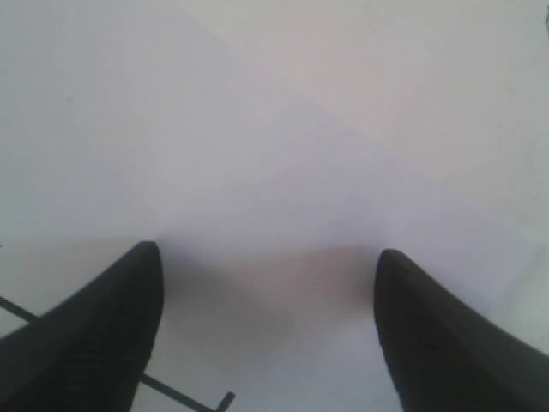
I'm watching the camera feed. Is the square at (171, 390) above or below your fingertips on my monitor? The square at (171, 390) appears below the fingertips in the image.
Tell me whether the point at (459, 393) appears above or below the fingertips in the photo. The point at (459, 393) appears below the fingertips in the photo.
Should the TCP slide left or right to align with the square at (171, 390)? Left, that's it.
